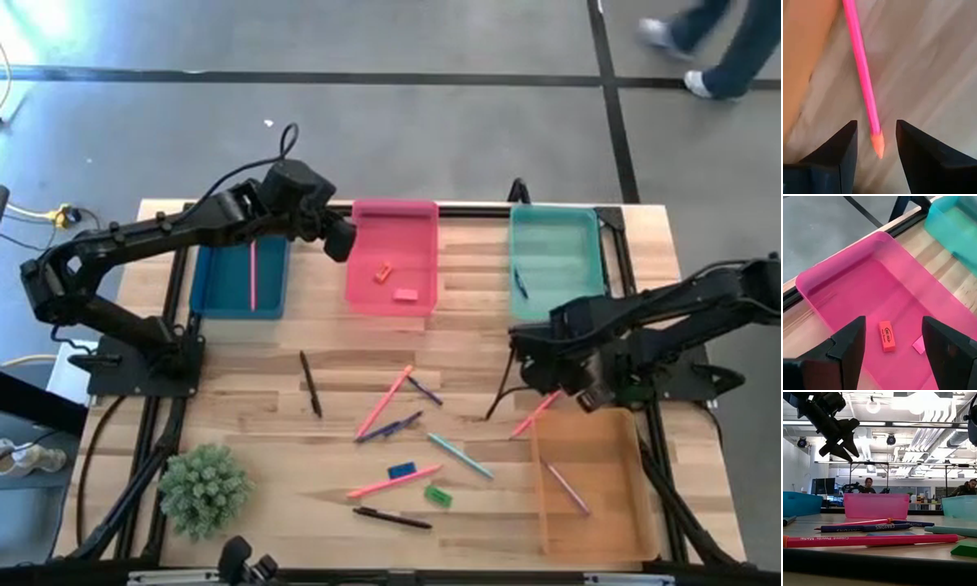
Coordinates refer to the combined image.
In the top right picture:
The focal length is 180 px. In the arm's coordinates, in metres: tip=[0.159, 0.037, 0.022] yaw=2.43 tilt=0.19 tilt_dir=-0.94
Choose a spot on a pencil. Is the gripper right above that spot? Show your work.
Pencil: pixel (863, 81)
Where the gripper would land: (884, 106)
Error right in the image ≈ -0.016 m
Error up in the image ≈ 0.022 m
Image right, in the arm's axes = (cos(yaw), sin(yaw)) = (cos(2.43), sin(2.43)) = (-0.757, 0.653)
Image up, in the arm's axes = (-sin(yaw), cos(yaw)) = (-0.653, -0.757)
Move = error right * image right + error up * image up = -0.016 * (-0.757, 0.653) + 0.022 * (-0.653, -0.757) = (-0.002, -0.027) m
Goal = tip + move = (0.159, 0.037) + (-0.002, -0.027) = (0.157, 0.010) m
Length of the move = sqrt((-0.002)^2 + (-0.027)^2) = 0.027 m
Lined up (within 0.02 m)? 0.027 >= 0.02, so no
